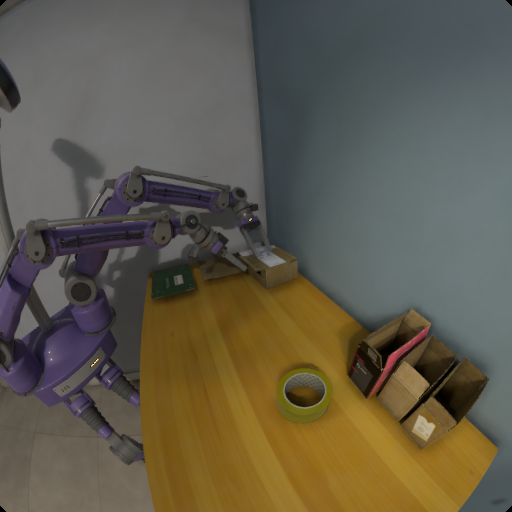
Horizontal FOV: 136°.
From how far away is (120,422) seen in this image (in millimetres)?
820

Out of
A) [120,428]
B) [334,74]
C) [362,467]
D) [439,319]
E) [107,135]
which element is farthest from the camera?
[120,428]

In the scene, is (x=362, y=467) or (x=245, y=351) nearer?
(x=362, y=467)

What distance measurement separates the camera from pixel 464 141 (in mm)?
196

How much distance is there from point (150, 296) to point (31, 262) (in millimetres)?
493

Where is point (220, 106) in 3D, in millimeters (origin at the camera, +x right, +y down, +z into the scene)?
(-156, -659, 784)

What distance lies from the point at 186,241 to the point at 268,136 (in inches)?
23.70

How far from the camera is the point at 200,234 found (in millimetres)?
601

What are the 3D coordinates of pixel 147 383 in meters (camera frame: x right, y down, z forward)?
(-0.257, 0.302, 0.404)

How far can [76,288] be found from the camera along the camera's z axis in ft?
1.56

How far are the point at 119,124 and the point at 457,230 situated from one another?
1.12 metres

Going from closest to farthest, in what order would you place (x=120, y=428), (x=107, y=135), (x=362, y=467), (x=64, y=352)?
1. (x=362, y=467)
2. (x=64, y=352)
3. (x=107, y=135)
4. (x=120, y=428)

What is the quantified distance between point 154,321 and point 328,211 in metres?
0.64

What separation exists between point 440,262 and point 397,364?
21.0cm

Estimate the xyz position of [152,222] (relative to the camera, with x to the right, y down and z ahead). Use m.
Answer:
(-0.260, -0.084, 0.495)

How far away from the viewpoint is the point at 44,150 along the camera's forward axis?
1.759 ft

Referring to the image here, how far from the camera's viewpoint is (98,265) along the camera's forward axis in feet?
1.71

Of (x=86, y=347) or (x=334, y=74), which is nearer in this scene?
(x=334, y=74)

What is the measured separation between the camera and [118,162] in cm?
71.9

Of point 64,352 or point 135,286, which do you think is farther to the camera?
point 135,286

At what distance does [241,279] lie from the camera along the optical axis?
0.83 meters

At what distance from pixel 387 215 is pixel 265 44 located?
2.875 feet

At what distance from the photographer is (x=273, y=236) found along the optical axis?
3.408 ft
